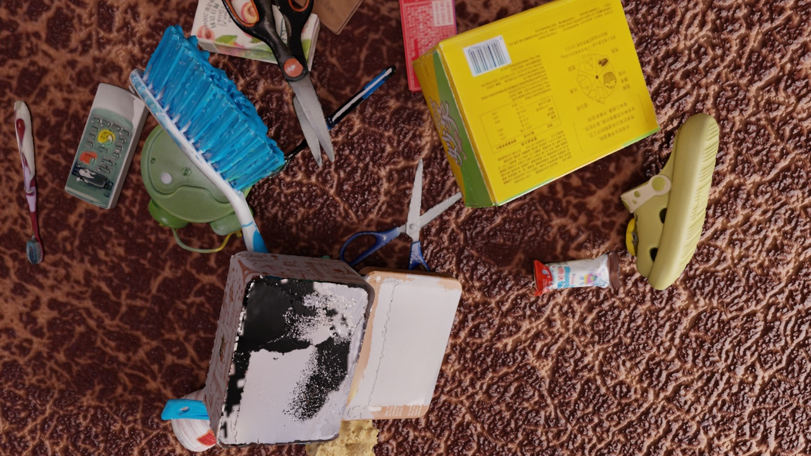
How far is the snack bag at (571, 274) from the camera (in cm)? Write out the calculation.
Opposite edges: (534, 277), (619, 269)
True size across the line of sight ≈ 9.7 cm
Size in pixels = √((619 − 534)² + (277 − 269)²) = 85 px
Focal length ≈ 580 px
Depth = focal length × true size ÷ size in pixels = 580 × 9.7 ÷ 85 = 66.2 cm
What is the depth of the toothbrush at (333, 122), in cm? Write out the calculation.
Opposite edges: (285, 160), (395, 66)
True size across the line of sight ≈ 16.0 cm
Size in pixels = √((395 − 285)² + (160 − 66)²) = 145 px
Depth = focal length × true size ÷ size in pixels = 580 × 16.0 ÷ 145 = 64.0 cm
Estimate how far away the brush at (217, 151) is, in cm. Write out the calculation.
Opposite edges: (171, 26), (267, 251)
True size across the line of sight ≈ 24.7 cm
Size in pixels = √((267 − 171)² + (251 − 26)²) = 245 px
Depth = focal length × true size ÷ size in pixels = 580 × 24.7 ÷ 245 = 58.5 cm
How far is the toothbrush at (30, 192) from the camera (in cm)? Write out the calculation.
Opposite edges: (21, 100), (36, 263)
True size across the line of sight ≈ 18.7 cm
Size in pixels = √((36 − 21)² + (263 − 100)²) = 164 px
Depth = focal length × true size ÷ size in pixels = 580 × 18.7 ÷ 164 = 66.1 cm
